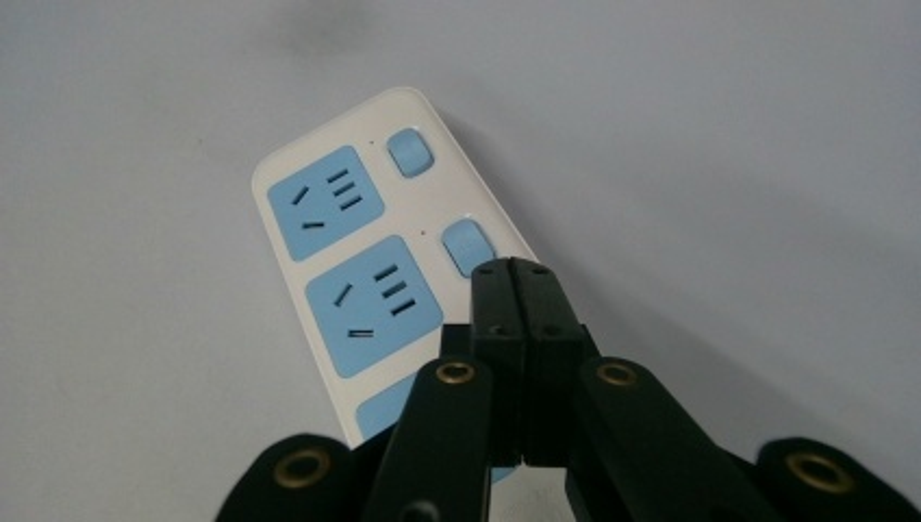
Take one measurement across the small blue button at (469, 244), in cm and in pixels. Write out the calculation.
True size: about 1.2 cm
Opposite edges: (450, 256), (485, 235)
Apparent size = sqrt((485 - 450)^2 + (256 - 235)^2) = 41 px
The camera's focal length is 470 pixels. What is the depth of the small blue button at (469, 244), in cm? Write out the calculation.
Distance = focal length * true size / apparent size = 470 * 1.2 / 41 = 13.8 cm
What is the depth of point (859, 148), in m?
0.159
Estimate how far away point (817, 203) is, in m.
0.154
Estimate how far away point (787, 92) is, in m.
0.172
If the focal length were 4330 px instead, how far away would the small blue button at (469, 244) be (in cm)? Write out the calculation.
Distance = focal length * true size / apparent size = 4330 * 1.2 / 41 = 126.7 cm
